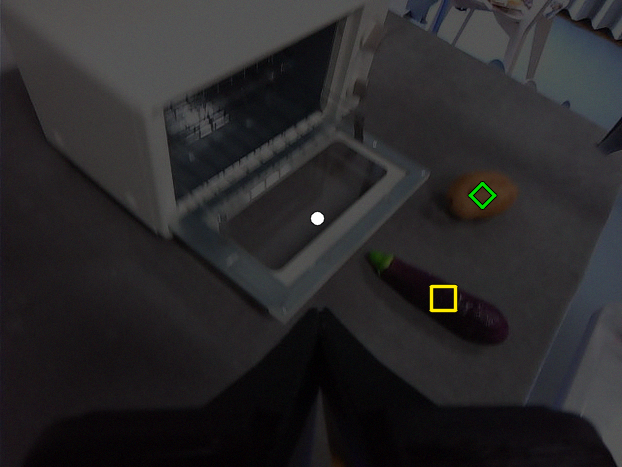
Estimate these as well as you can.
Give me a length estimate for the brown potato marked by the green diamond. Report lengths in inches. 3.6 inches
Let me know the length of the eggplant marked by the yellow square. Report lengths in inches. 6.2 inches
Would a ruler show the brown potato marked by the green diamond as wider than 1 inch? yes
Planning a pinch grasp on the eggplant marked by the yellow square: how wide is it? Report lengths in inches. 1.7 inches
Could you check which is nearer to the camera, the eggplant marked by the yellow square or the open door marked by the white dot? the eggplant
